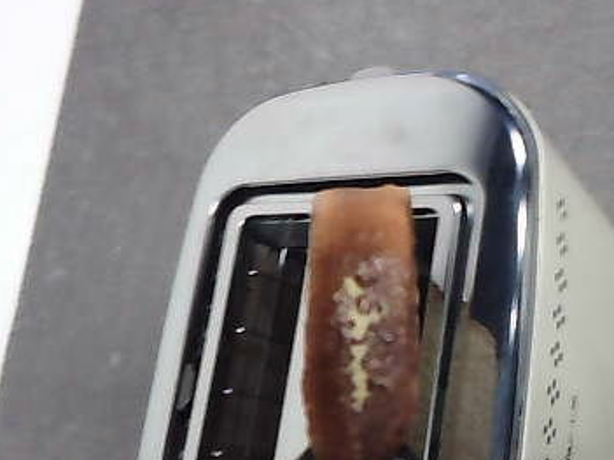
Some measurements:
measured depth of point 611,238 = 13.9 inches
distance camera to point 58,264 = 27.0 inches
point 294,439 range from camera = 11.4 inches
point 263,436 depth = 12.9 inches
point 98,257 distance from lens = 26.0 inches
point 196,126 or point 536,445 in front = point 536,445
point 611,238 distance from point 294,439 = 6.8 inches
point 263,436 to point 536,445 straight line = 4.7 inches
